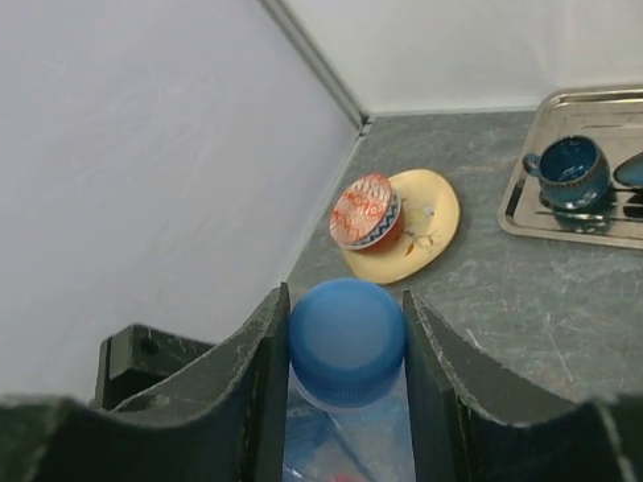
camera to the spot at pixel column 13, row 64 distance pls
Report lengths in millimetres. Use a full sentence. In this image, the depth of the spot at pixel column 13, row 64 is roughly 637 millimetres.
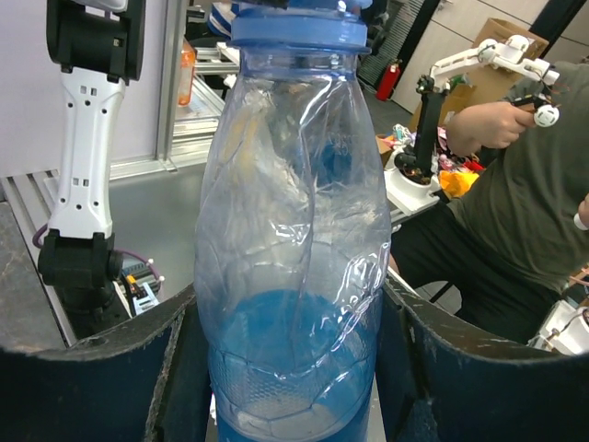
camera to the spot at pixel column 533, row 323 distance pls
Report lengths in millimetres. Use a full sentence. In this image, the depth of the spot at pixel column 533, row 323 is roughly 859 millimetres.
